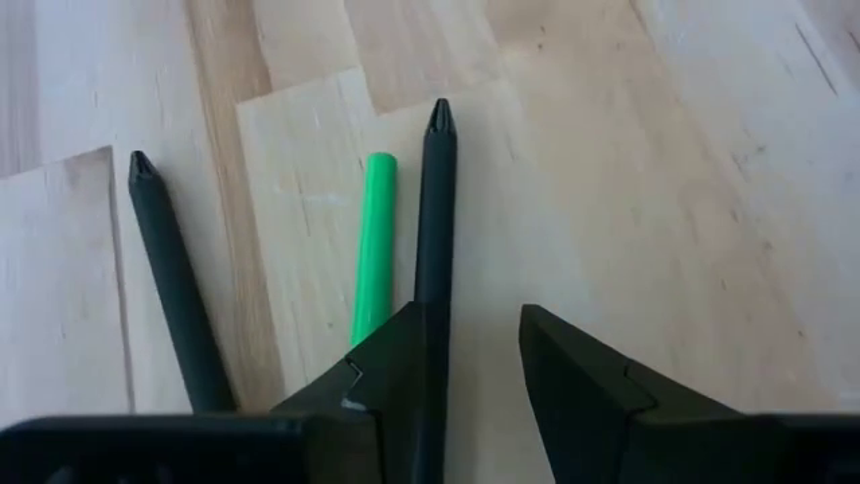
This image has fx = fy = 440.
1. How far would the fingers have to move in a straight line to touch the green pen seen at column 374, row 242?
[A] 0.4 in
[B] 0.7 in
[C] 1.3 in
[C] 1.3 in
